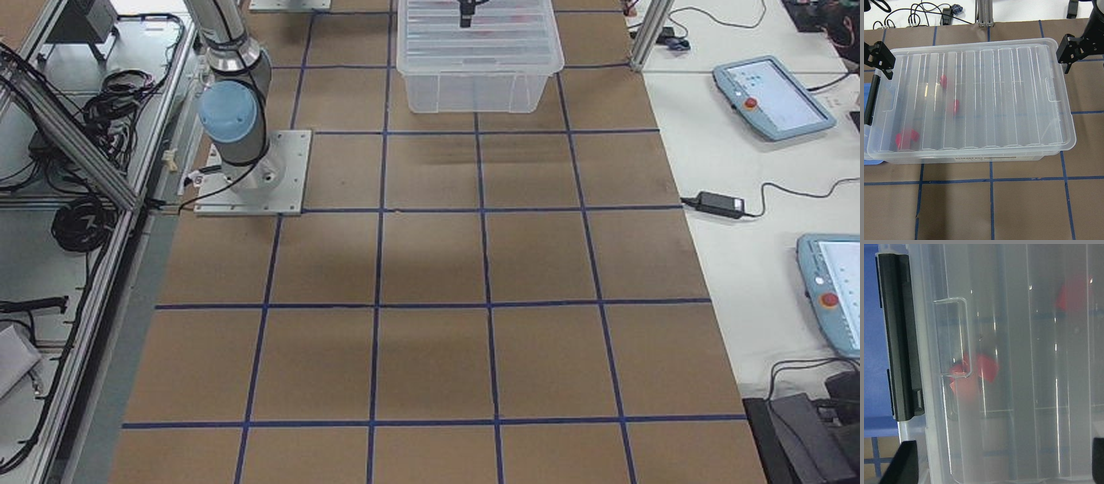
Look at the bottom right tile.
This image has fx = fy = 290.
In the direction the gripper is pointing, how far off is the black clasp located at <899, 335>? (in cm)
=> roughly 12.9 cm
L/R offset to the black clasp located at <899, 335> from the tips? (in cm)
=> 9.4 cm left
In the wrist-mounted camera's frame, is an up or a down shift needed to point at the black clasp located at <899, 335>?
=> up
